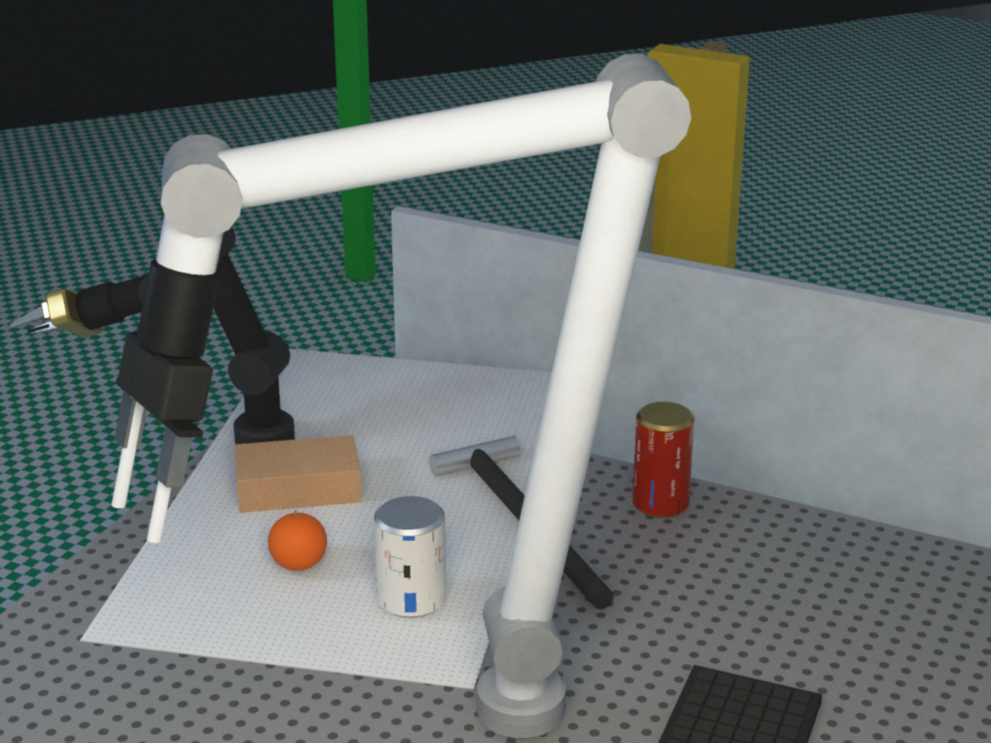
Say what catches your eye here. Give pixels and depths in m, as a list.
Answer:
- hammer (513, 500): 1.985 m
- box (297, 473): 1.997 m

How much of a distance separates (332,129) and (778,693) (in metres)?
3.561

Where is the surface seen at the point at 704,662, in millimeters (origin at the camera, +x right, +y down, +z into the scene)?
(213, 296, 1757)

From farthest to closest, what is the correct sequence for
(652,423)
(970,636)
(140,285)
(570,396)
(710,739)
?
(140,285) → (652,423) → (970,636) → (710,739) → (570,396)

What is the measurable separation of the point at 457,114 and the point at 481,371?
0.933 meters

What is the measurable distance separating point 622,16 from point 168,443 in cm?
439.6

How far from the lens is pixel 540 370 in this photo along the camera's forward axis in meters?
2.494

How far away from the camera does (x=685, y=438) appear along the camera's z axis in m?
1.951

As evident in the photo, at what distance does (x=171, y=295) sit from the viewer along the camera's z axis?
56.59 inches

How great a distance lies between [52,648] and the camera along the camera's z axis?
5.831ft

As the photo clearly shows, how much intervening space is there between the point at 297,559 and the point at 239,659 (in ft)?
0.490

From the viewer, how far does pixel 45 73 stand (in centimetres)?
498.0

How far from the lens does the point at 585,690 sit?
171.7 centimetres

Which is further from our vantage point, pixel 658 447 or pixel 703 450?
pixel 703 450

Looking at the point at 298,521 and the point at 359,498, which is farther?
the point at 359,498

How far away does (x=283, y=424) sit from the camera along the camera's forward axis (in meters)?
2.115

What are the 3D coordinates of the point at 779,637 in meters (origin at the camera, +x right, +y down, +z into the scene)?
(0.295, 0.277, 1.794)

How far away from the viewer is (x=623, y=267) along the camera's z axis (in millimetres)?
1453
